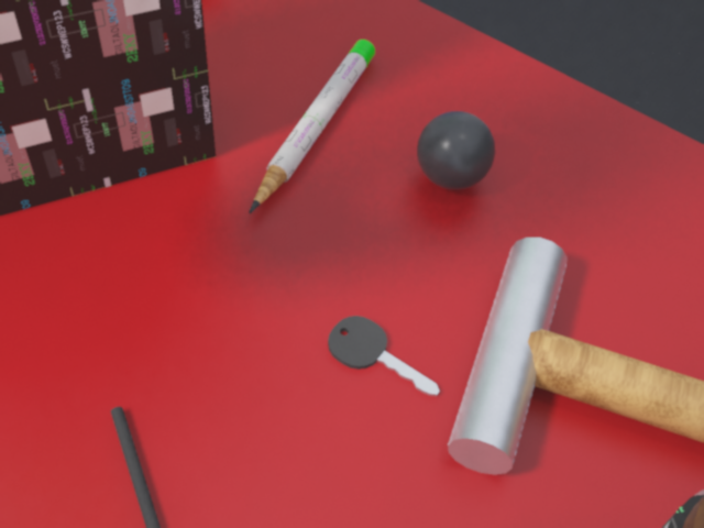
Question: Which has more distance from the camera: the marker at <315, 120> or the key at <371, 350>? Reply in plain English.
Answer: In this photo, of the key at <371, 350> and the marker at <315, 120>, the more distant one is the marker.

Question: I'd like the distance from the camera to the ball at <455, 150>. Reply in plain English.
Answer: Along the camera's viewing axis, the ball at <455, 150> is 0.435 m out.

Question: Need depth of the spot at pixel <296, 475> from the camera. Reply in plain English.
Answer: The camera is separated from the spot at pixel <296, 475> by 0.365 m.

